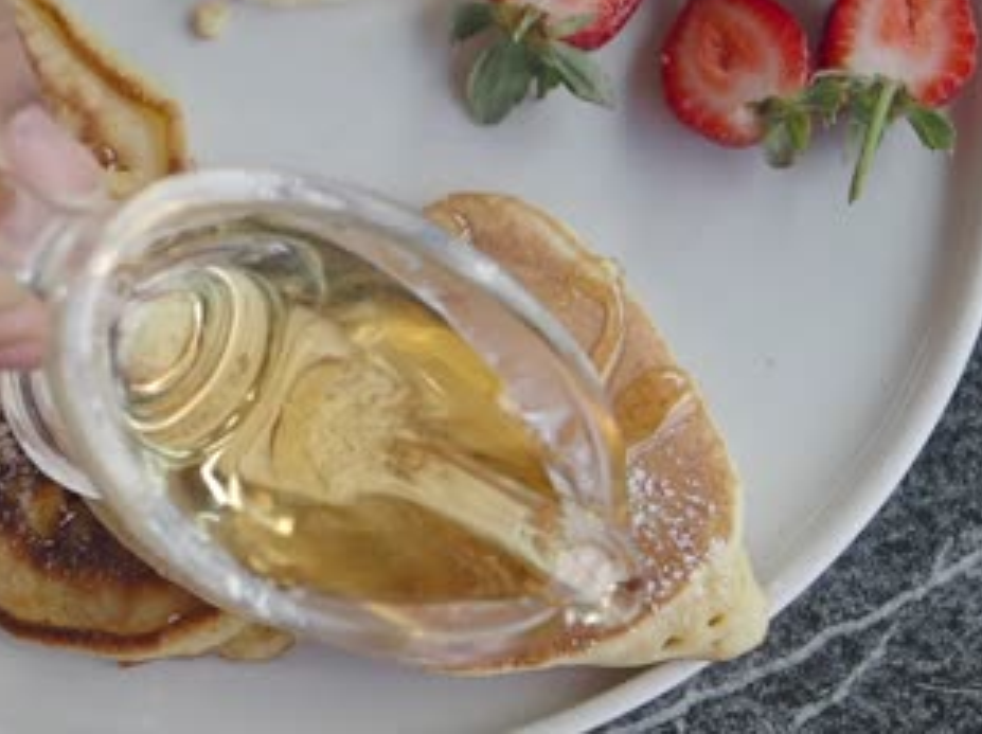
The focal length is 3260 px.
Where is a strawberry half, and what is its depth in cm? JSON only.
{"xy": [900, 49], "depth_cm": 56.3}
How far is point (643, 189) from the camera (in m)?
0.567
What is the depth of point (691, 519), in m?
0.538
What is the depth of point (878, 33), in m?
0.563
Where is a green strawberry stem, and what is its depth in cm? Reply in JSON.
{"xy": [875, 138], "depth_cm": 55.7}
